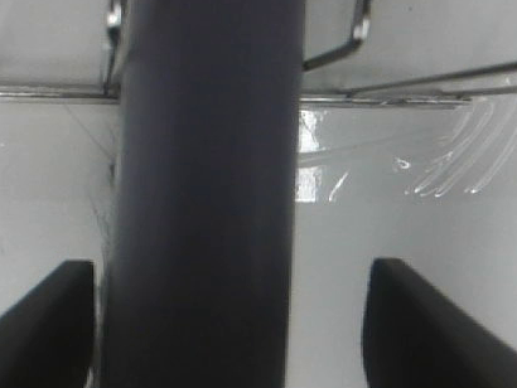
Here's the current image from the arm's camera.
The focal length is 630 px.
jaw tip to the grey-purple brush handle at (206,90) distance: 0.046 meters
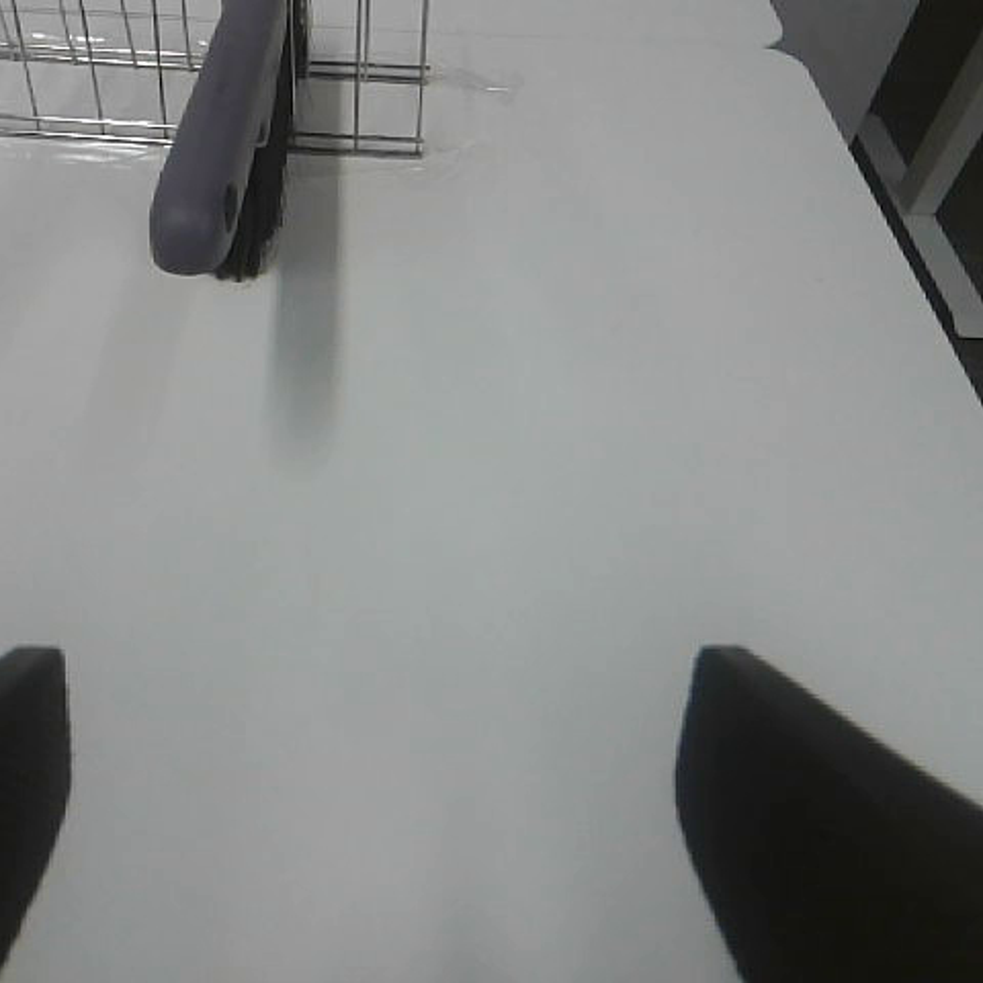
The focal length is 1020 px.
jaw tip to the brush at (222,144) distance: 0.280 meters
